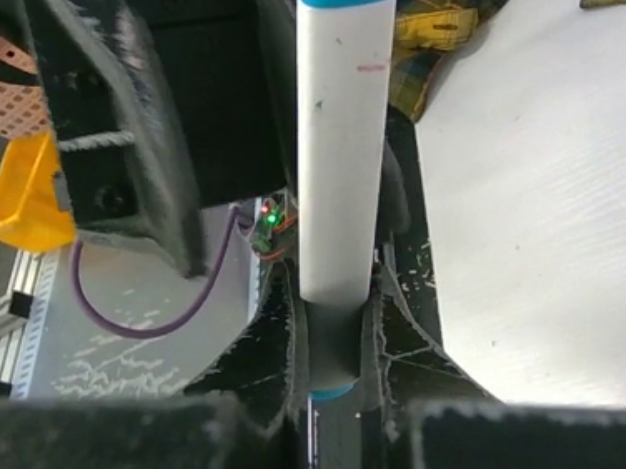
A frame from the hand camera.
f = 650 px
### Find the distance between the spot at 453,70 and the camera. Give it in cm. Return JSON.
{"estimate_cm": 47.4}

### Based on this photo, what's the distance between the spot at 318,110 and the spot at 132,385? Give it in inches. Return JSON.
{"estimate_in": 21.5}

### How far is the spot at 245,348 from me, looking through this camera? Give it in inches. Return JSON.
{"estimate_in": 3.8}

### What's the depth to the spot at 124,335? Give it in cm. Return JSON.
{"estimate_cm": 61.8}

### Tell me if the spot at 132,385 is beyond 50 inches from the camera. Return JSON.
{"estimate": false}

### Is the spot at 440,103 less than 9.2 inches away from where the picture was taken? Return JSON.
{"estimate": false}

